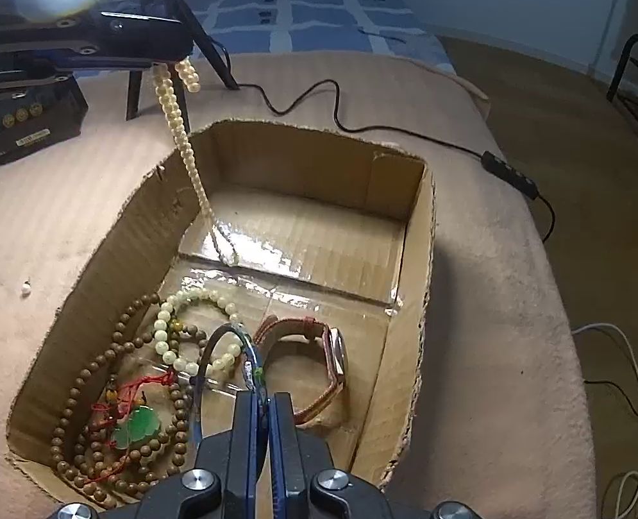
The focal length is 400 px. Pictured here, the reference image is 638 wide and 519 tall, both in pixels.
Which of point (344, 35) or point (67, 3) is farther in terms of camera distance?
point (344, 35)

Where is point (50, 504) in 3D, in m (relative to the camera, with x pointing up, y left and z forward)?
(-0.148, 0.158, 0.164)

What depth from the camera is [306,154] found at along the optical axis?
28.1cm

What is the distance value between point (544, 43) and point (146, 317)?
1975 mm

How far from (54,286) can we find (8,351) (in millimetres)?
65

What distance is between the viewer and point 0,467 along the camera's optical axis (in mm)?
170

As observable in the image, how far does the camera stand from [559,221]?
0.82 meters

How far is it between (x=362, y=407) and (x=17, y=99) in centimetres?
46.9

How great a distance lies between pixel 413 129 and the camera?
394 mm

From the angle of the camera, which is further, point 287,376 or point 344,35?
point 344,35

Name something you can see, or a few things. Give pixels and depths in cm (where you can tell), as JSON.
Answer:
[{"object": "pink-strapped watch", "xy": [333, 366], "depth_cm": 20.3}, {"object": "cream bead bracelet", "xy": [162, 333]}, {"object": "brown bead necklace", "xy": [79, 417]}, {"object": "dark printed box", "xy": [9, 135], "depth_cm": 34.4}, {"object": "thin blue bangle", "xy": [217, 350]}]

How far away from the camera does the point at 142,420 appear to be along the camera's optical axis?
19.2 cm

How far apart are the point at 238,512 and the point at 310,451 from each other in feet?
0.09

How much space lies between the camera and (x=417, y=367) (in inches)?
6.55

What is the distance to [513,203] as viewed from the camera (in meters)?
0.34

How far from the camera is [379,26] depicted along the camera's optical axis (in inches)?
24.72

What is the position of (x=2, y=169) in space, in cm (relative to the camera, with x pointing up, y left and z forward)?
(12.4, 37.7, 35.9)

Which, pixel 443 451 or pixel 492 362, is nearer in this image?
pixel 443 451
